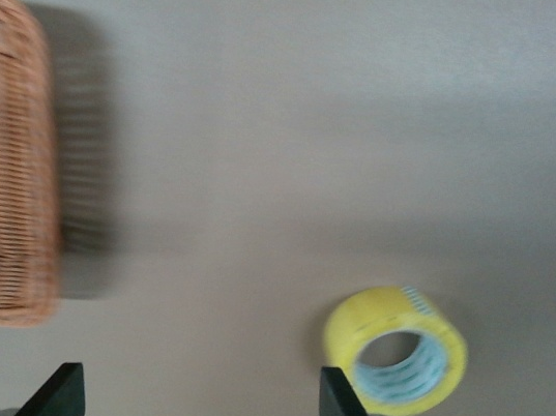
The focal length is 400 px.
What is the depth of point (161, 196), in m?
0.35
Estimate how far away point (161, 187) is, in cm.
34.6
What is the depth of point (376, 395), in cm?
36.9
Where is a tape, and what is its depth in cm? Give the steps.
Position in the image: (396, 348)
Edges: (352, 297), (438, 403)
Apparent span = √((438 − 352)² + (403 − 297)²) = 136 px
Real span ≈ 12.4 cm
Distance from the camera = focal length × real span ÷ apparent span = 400 × 12.4 ÷ 136 = 36.5 cm
